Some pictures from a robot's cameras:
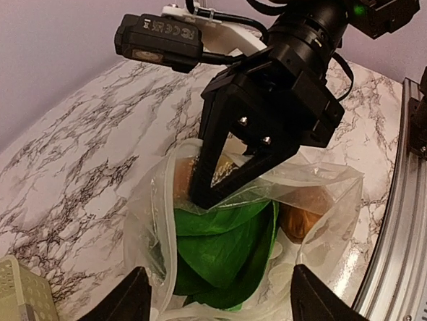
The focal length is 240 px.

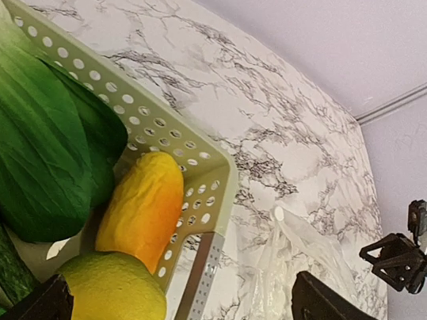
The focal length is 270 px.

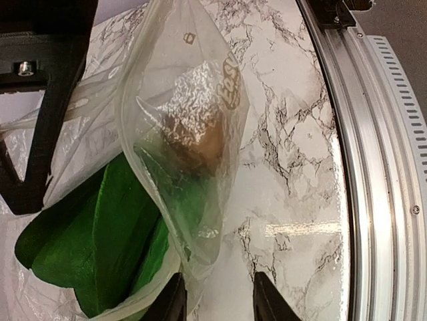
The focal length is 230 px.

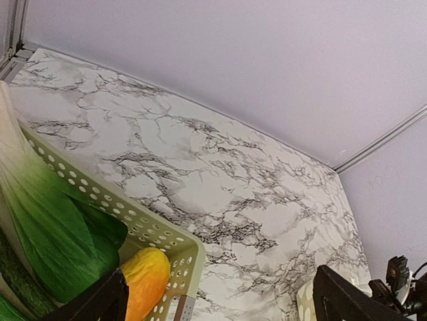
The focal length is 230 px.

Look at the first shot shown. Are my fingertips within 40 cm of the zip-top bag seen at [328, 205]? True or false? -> true
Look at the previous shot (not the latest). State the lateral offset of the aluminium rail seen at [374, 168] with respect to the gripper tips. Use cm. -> right by 17.9 cm
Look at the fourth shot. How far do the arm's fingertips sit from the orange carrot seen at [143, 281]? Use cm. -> 14.5 cm
